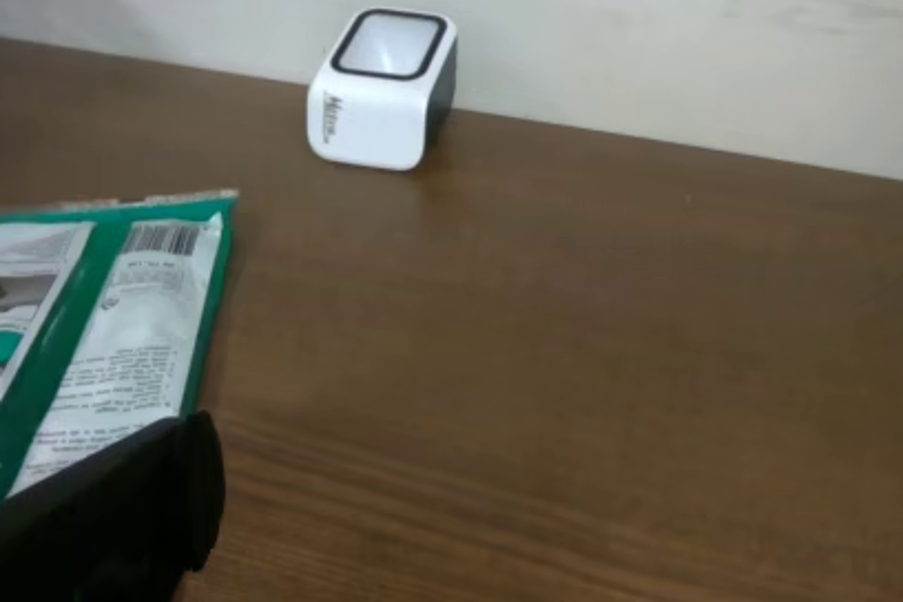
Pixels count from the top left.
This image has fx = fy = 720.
do i go right to grab the packet? Yes or no?

no

In gripper-forward terms, how far away is the barcode from the tips, in m? Just the number.

0.282

Would the gripper still be short of the packet after advancing 0.3 m in the direction it points? Yes or no?

no

left or right of the gripper, the barcode?

left

